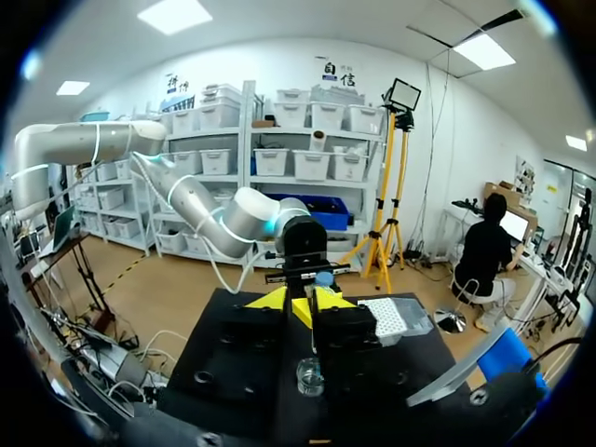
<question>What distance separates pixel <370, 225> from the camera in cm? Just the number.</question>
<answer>180</answer>
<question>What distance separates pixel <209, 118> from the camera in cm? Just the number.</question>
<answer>144</answer>
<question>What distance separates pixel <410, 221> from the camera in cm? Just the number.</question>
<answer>223</answer>
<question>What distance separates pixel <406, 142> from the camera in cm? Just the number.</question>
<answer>153</answer>
